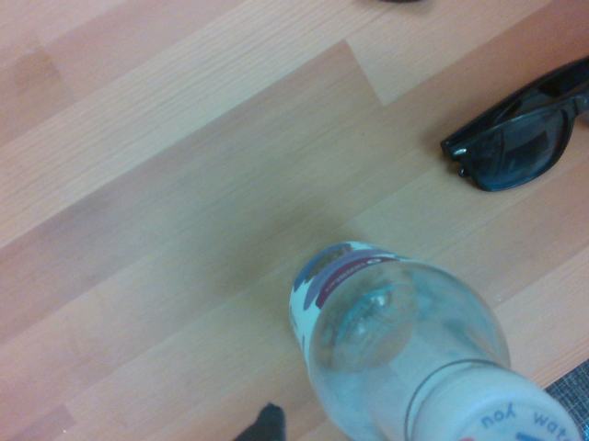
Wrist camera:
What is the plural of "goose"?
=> The plural of "goose" is "geese".
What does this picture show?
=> A clear bottle with a white cap and a pair of dark sunglasses are on a light wooden surface, seen from above.
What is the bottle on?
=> A wooden surface
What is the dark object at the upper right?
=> It is a pair of black sunglasses.
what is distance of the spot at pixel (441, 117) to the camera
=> Roughly 13.2 in
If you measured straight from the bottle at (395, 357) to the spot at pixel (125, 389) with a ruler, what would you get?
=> Roughly 7.8 in
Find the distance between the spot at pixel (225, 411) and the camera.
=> Roughly 12.5 in
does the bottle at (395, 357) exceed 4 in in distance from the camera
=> Yes
